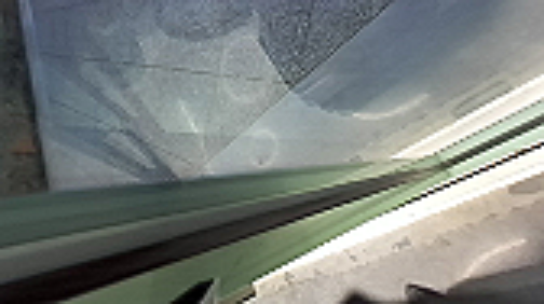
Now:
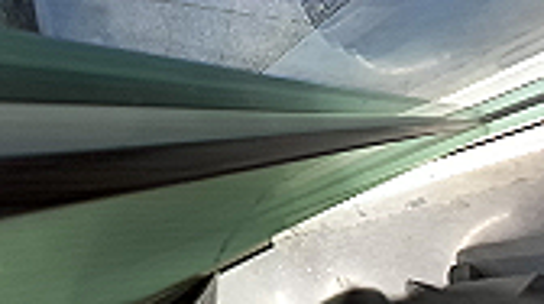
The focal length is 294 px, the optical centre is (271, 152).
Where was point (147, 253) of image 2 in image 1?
out of view
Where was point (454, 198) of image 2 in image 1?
[436, 237]
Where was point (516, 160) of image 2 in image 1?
[481, 198]
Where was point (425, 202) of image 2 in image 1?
[409, 242]
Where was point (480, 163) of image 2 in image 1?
[454, 202]
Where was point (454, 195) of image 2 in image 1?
[436, 234]
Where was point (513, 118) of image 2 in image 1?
[470, 162]
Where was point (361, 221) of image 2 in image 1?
[353, 266]
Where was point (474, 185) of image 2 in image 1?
[452, 224]
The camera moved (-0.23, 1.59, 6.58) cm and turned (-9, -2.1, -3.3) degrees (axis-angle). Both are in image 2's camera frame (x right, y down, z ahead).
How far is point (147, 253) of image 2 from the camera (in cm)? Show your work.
Same point in image 1: out of view, so can't triangulate
Estimated depth ≈ 15.9 cm
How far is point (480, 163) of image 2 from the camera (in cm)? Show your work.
Same point in image 1: (454, 202)
Lens distortion: small
Without the rotation = (454, 202) rotated by (9, 2.1, 3.3) degrees = (464, 167)
Disparity in x = 464 - 480 = -16 px
Pixels from centre = 464 - 271 = 193 px
Depth = (focal length · move right - pixels from centre · move ahead) / disparity = (294 · (-0.23) - 193 · 6.58) / (-16) = (-67.62 - 1269.94) / (-16) = -1337.56 / (-16) = 83.6 cm
